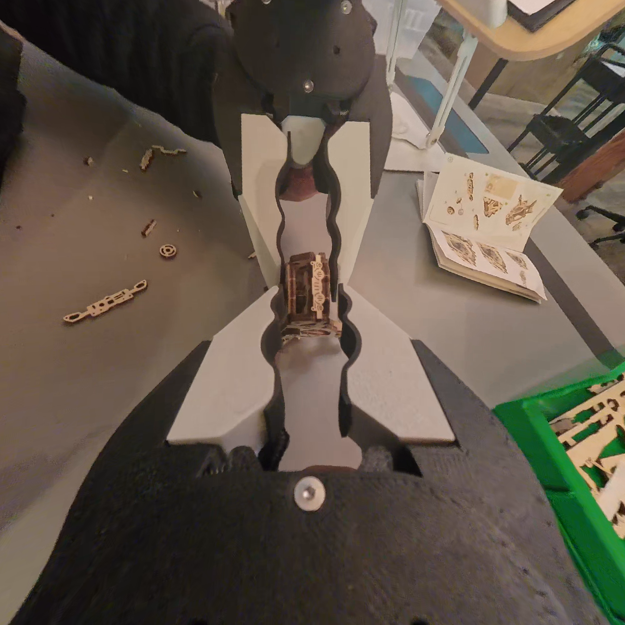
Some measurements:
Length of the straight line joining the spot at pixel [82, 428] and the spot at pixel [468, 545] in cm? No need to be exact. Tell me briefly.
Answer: It's about 21cm.
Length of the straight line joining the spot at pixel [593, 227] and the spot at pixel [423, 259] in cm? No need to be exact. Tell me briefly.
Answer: It's about 269cm.
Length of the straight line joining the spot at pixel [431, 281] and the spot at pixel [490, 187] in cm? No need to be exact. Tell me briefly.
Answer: It's about 17cm.
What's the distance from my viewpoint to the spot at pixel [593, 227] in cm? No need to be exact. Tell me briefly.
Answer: 200cm, roughly.
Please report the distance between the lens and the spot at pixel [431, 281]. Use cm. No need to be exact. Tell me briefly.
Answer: Looks like 31cm.
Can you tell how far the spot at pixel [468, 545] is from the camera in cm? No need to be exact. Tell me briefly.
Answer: Estimated at 4cm.
